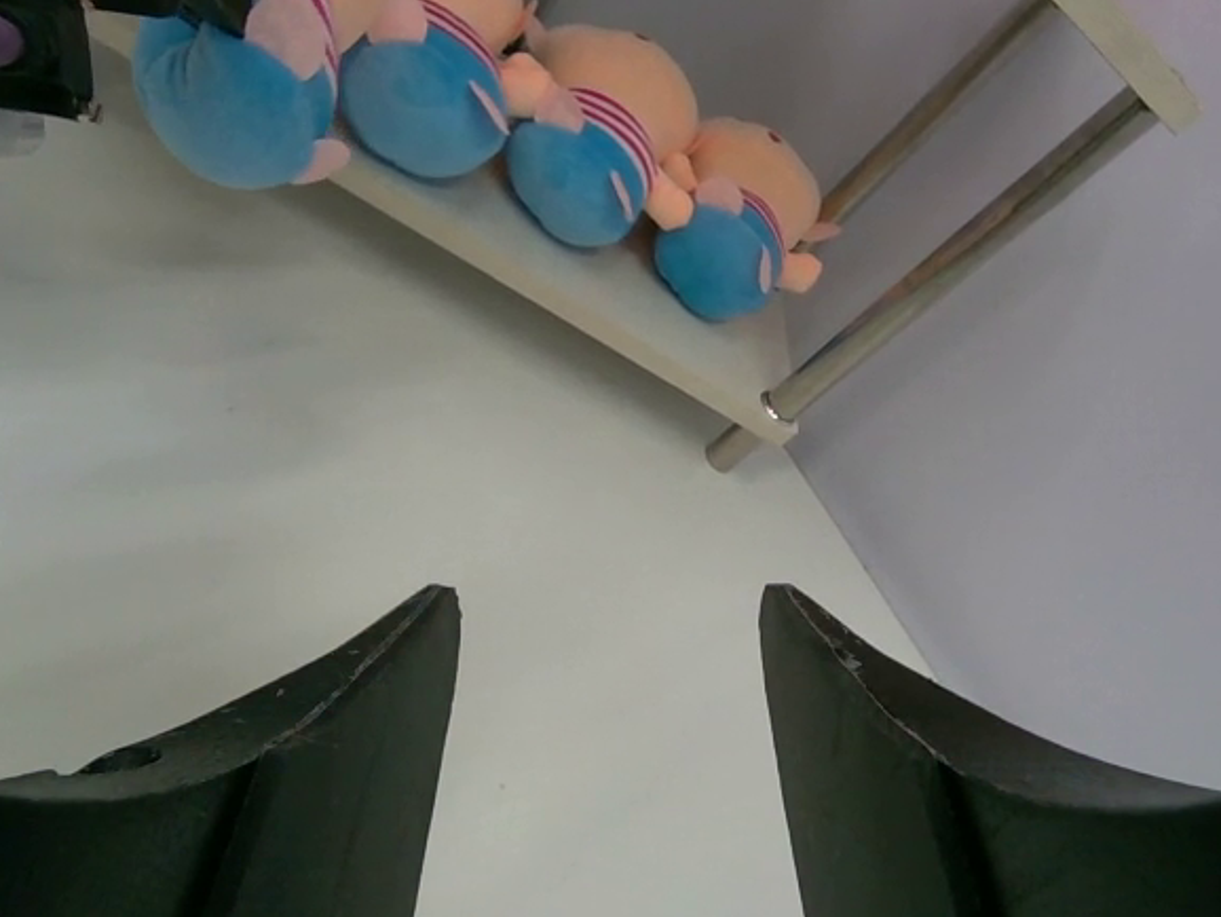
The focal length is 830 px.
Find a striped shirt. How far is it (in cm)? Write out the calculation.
Location: (603, 110)
Opposite edges: (587, 89), (654, 171)
Size in pixels = sqrt((654 - 587)**2 + (171 - 89)**2) = 106 px
Real size ~ 6.2 cm
Distance = focal length * real size / size in pixels = 830 * 6.2 / 106 = 48.5 cm
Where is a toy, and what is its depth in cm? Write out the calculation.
Location: (759, 199)
Opposite edges: (716, 321), (782, 140)
Size in pixels = sqrt((782 - 716)**2 + (321 - 140)**2) = 193 px
Real size ~ 13.7 cm
Distance = focal length * real size / size in pixels = 830 * 13.7 / 193 = 58.9 cm
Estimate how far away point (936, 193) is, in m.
0.61
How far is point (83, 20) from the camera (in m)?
0.16
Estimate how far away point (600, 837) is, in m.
0.39
